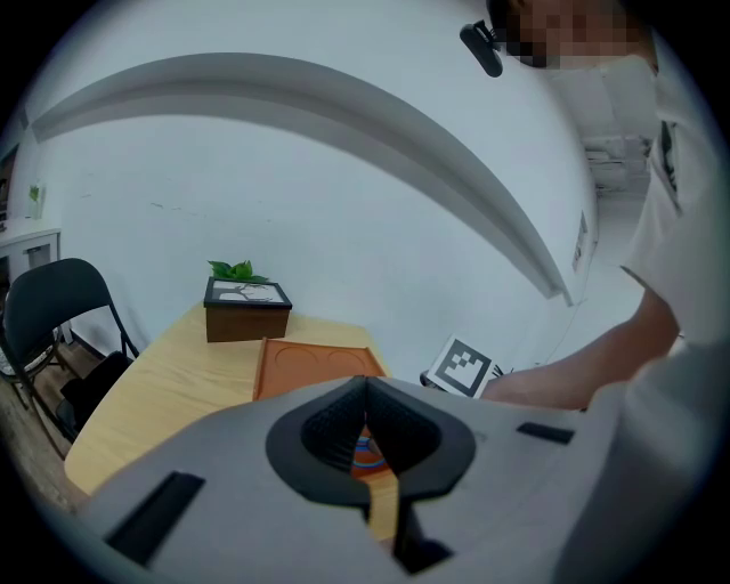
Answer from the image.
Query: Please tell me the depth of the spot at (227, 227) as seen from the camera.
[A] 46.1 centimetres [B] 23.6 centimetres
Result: A
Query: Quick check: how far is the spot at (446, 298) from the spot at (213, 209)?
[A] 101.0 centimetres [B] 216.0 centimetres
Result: A
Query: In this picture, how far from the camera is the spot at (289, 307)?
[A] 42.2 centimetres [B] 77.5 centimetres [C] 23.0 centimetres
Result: A
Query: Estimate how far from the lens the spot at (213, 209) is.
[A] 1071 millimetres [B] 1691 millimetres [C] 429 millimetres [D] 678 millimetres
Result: C
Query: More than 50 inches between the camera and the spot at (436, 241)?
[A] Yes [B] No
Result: B
